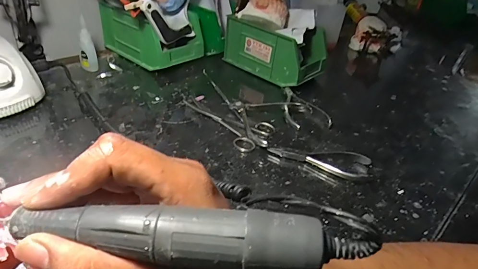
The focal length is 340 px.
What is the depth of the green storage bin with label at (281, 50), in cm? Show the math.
Edge pixels: (224, 44), (326, 58)
Actual size ≈ 19.2 cm
Size in pixels = √((326 - 224)² + (58 - 44)²) = 103 px
Depth = focal length × actual size / size in pixels = 340 × 19.2 / 103 = 63.4 cm
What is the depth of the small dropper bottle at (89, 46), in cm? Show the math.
Edge pixels: (81, 14), (93, 72)
Actual size ≈ 9.4 cm
Size in pixels = √((93 - 81)² + (72 - 14)²) = 59 px
Depth = focal length × actual size / size in pixels = 340 × 9.4 / 59 = 54.2 cm
